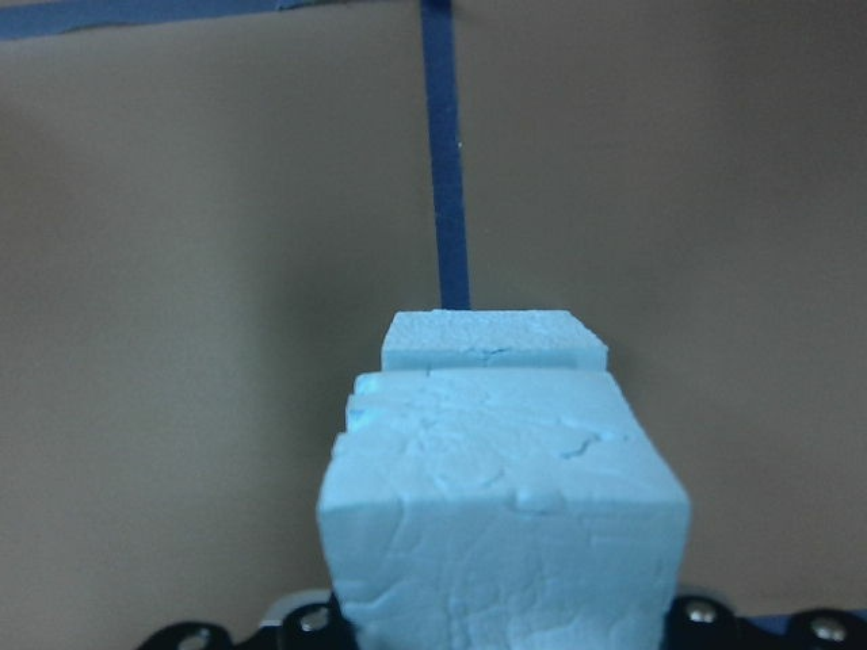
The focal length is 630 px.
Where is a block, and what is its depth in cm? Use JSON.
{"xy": [440, 337], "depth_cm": 17.9}
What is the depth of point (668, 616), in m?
0.117
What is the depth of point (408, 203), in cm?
21.0
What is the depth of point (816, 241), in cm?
20.9
